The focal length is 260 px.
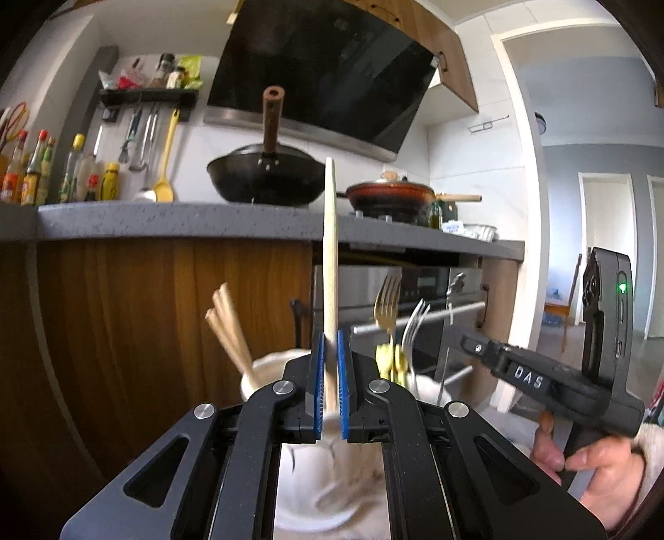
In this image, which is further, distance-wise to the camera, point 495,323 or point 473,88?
point 473,88

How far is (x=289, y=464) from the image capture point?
120mm

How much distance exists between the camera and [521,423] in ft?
2.670

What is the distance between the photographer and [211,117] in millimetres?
719

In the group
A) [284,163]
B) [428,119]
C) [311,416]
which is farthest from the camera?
[428,119]

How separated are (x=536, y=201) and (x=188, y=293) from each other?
129.8 centimetres

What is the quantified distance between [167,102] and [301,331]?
0.917m

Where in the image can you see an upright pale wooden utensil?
[330,249]

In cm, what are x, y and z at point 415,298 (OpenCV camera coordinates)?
(19.2, 5.6, 56.7)

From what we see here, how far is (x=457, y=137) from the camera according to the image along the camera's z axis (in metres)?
1.193

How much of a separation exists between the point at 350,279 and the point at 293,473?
366 millimetres

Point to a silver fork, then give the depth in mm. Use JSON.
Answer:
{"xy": [415, 324], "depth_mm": 249}

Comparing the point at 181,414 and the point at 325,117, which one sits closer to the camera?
the point at 181,414

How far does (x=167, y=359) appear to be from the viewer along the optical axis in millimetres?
309

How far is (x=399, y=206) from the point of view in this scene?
2.639 ft

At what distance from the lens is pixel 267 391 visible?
7.9 cm

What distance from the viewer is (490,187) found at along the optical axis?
1.067m

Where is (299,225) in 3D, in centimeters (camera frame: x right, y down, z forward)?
(-4.8, -7.2, 36.9)

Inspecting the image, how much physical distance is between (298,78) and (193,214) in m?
0.810

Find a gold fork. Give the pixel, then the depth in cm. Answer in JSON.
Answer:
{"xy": [388, 301], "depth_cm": 26.6}

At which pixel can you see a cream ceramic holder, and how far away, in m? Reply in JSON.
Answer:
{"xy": [316, 490], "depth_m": 0.120}
